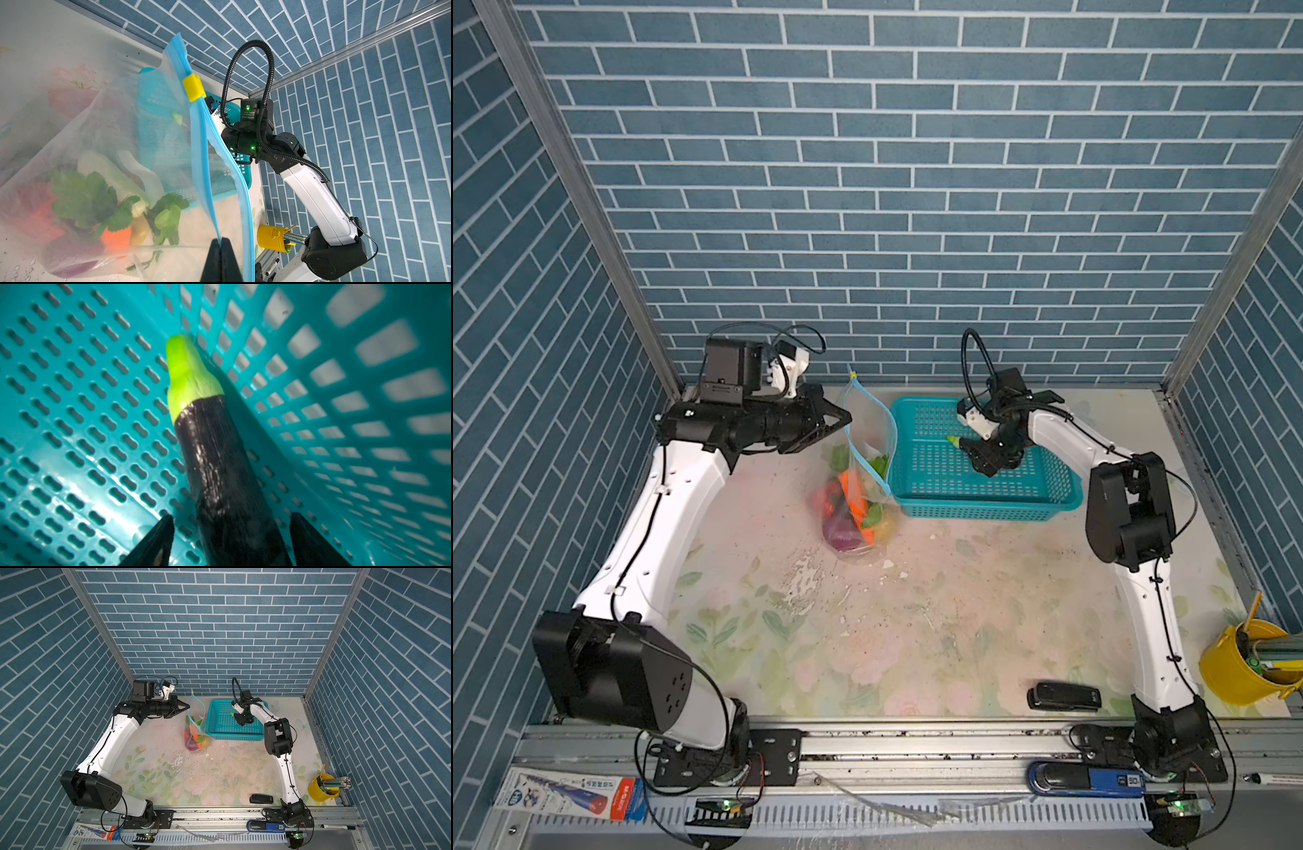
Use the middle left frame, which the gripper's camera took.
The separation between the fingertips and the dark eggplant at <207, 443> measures 2.1 in.
